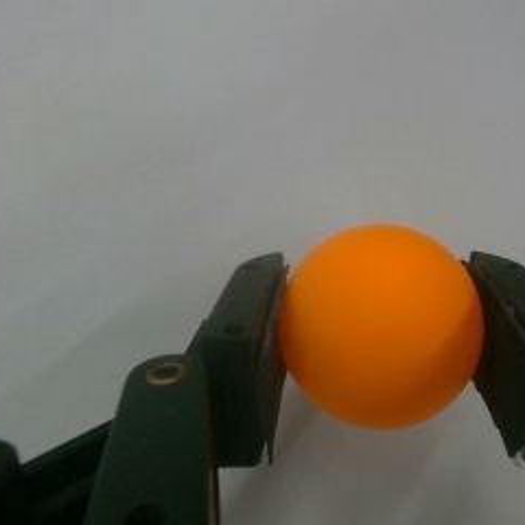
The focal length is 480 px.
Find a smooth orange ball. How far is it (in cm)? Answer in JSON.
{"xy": [379, 316], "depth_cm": 6.8}
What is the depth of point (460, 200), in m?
0.181
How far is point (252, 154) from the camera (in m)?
0.174
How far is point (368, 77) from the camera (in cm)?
21.1
